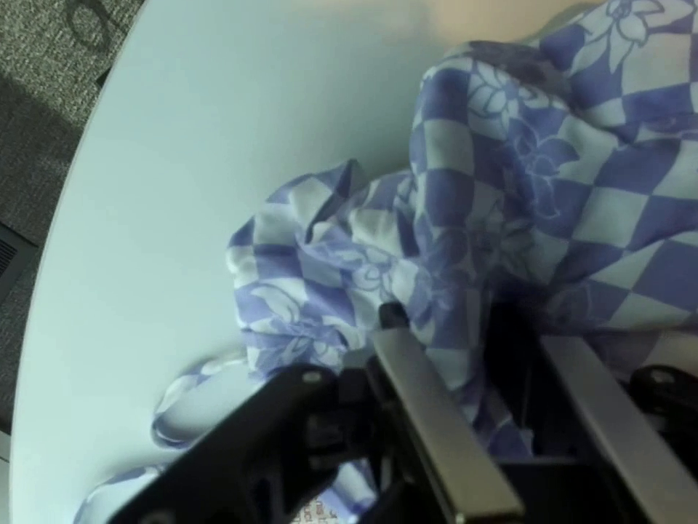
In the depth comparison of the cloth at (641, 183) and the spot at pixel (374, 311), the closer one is the cloth at (641, 183).
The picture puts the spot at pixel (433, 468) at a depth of 3 inches.
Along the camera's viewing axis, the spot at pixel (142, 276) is 9 inches out.
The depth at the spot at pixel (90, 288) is 9 inches.
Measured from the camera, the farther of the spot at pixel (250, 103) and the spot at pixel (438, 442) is the spot at pixel (250, 103).
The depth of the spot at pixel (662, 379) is 5 inches.
